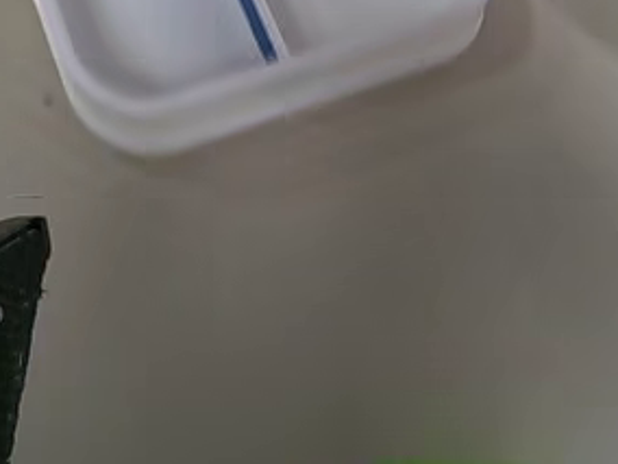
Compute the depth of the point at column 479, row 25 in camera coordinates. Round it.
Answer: 0.16 metres.
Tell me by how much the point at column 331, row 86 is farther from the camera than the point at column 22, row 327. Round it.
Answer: 0.06 metres.
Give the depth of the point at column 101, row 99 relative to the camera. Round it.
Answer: 0.14 metres.
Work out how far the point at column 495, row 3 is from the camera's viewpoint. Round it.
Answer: 0.16 metres.
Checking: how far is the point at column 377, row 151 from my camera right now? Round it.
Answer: 0.15 metres.
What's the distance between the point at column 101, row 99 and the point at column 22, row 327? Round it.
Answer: 0.06 metres.
